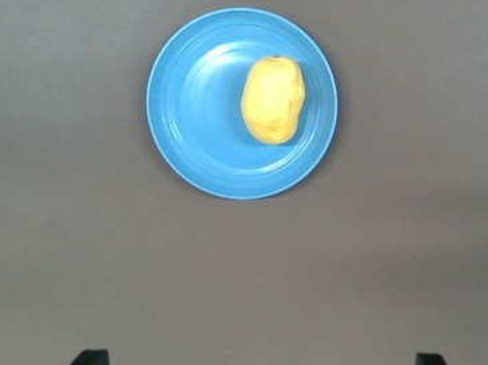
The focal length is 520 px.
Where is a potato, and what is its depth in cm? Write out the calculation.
Pixel: (273, 99)
Edges: (261, 141), (284, 57)
Apparent span = sqrt((284 - 261)**2 + (141 - 57)**2) = 87 px
Physical span ~ 8.8 cm
Depth = focal length * physical span / apparent span = 520 * 8.8 / 87 = 52.6 cm
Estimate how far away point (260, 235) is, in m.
0.589
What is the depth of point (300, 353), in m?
0.614
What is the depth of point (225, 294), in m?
0.600
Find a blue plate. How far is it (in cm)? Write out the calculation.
Pixel: (198, 77)
Edges: (147, 103), (336, 103)
Apparent span = 336 - 147 = 189 px
Physical span ~ 19.8 cm
Depth = focal length * physical span / apparent span = 520 * 19.8 / 189 = 54.5 cm
